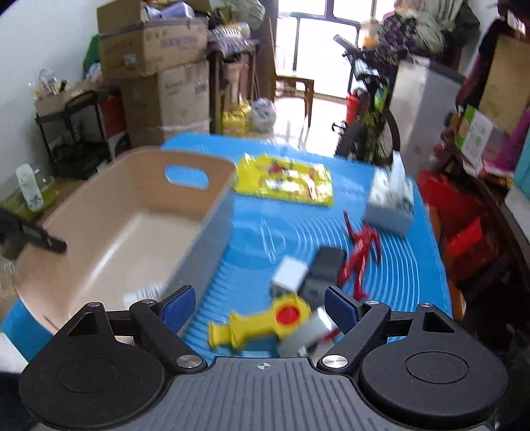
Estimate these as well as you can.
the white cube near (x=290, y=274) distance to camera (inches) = 13
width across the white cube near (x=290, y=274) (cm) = 4
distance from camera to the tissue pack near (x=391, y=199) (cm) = 39
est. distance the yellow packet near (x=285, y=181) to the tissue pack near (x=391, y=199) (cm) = 21
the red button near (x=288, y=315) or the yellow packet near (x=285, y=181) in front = red button
